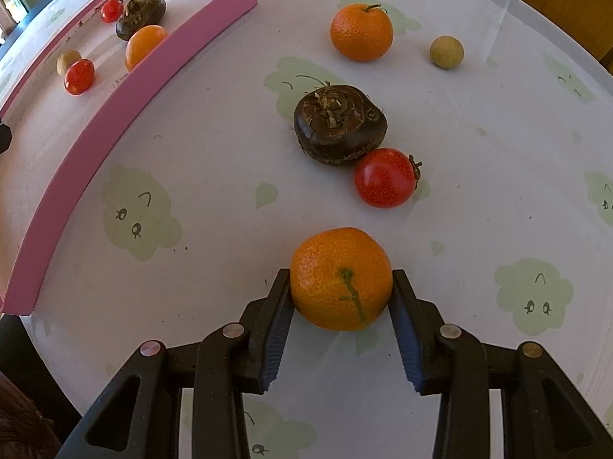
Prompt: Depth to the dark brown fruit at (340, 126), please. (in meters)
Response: I'd say 0.127 m.

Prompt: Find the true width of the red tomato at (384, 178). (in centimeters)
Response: My estimate is 3.0 cm.

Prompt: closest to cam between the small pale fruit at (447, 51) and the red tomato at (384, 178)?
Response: I'd say the red tomato.

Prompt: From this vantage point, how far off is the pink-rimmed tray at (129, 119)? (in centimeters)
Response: It's 13.7 cm away.

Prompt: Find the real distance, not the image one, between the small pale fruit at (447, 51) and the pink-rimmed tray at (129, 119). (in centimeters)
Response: I'd say 21.1 cm.

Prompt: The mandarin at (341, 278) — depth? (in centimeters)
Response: The camera is 9.5 cm from the mandarin at (341, 278).

